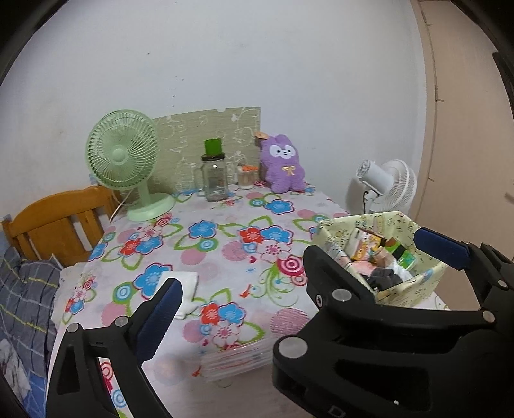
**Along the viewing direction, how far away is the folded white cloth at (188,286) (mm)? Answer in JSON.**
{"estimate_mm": 286}

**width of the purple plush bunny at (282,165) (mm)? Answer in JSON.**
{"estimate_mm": 125}

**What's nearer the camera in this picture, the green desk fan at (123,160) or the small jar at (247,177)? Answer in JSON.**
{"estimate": "green desk fan"}

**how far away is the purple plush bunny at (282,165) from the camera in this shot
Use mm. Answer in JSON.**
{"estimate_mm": 620}

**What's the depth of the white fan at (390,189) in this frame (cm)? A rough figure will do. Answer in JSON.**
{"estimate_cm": 70}

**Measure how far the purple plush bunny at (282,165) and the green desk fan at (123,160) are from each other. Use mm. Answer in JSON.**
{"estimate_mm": 473}

